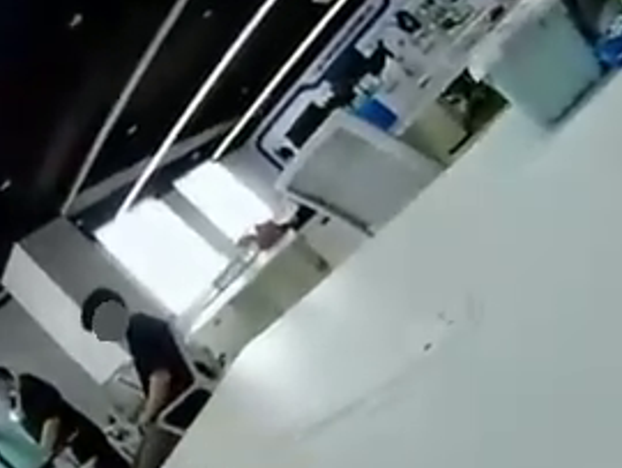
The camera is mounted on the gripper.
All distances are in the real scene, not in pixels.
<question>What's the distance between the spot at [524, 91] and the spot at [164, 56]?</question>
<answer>410.5 centimetres</answer>
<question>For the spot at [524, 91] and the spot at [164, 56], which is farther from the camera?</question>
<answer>the spot at [164, 56]</answer>
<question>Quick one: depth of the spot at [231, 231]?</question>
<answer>499.1 centimetres</answer>
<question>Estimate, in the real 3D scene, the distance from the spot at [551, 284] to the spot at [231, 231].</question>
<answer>474.0 centimetres</answer>
